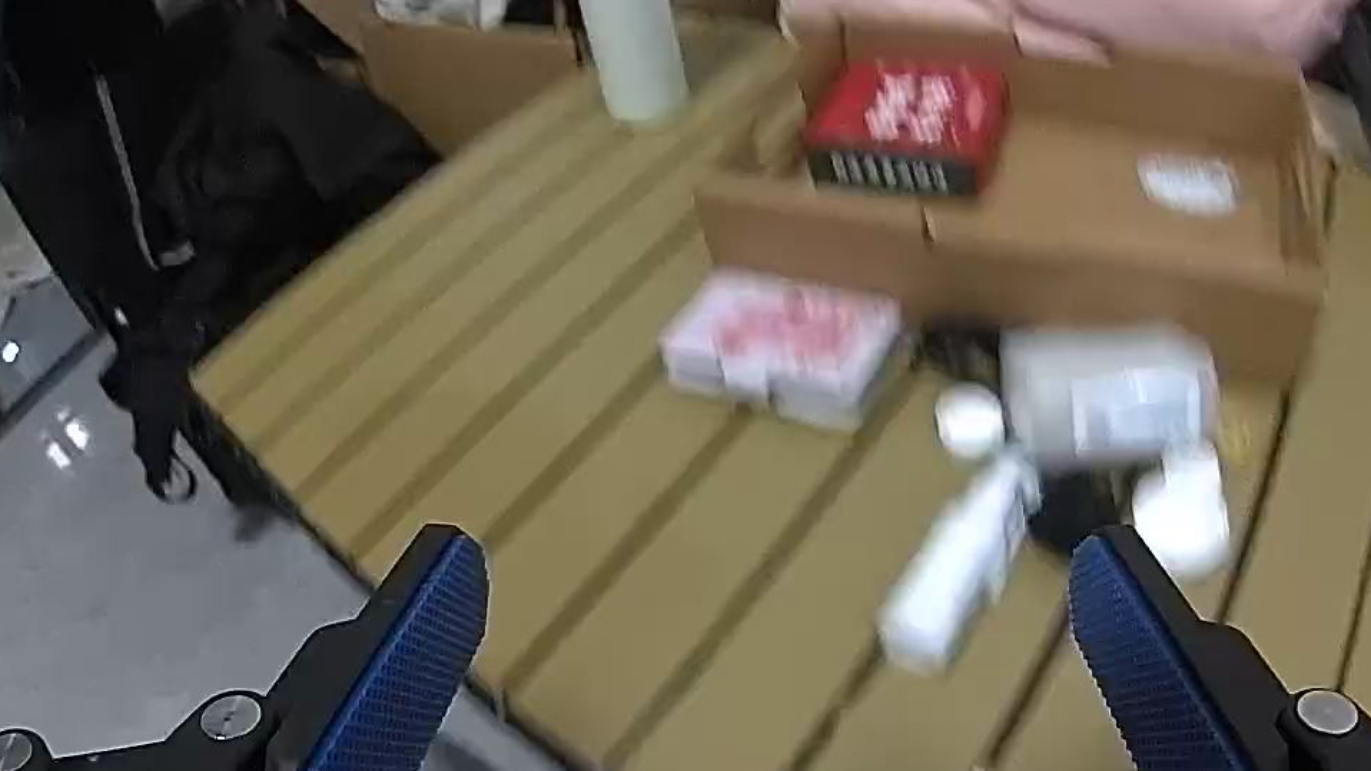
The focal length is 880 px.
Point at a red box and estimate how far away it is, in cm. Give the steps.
Pixel: (906, 126)
Edges: (805, 126), (1004, 133)
Span in pixels = √((1004 − 805)² + (133 − 126)²) = 199 px
Physical span ≈ 12.0 cm
Distance = focal length × physical span / span in pixels = 880 × 12.0 / 199 = 53.1 cm
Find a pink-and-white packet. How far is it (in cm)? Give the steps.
Pixel: (779, 341)
Edges: (665, 329), (884, 368)
Span in pixels = √((884 − 665)² + (368 − 329)²) = 222 px
Physical span ≈ 11.1 cm
Distance = focal length × physical span / span in pixels = 880 × 11.1 / 222 = 44.0 cm
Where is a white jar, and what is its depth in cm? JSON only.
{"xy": [1108, 394], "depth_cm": 32.3}
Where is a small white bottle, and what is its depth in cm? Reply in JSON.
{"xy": [958, 570], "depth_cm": 31.0}
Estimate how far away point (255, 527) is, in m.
1.002
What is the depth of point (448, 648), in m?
0.100
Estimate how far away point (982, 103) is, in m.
0.522
